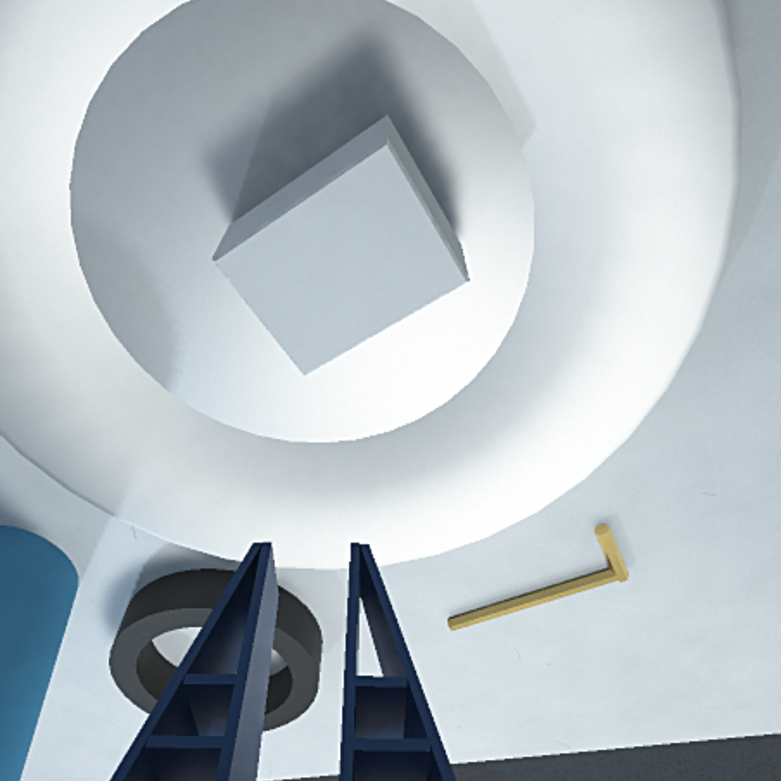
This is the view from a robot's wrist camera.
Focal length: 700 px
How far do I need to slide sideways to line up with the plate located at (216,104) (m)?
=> left by 0.036m
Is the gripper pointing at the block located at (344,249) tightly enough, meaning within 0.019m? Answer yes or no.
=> yes
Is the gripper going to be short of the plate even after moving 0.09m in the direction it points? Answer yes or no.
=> yes
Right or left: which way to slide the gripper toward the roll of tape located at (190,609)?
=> left
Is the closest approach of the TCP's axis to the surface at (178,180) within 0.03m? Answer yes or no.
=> no
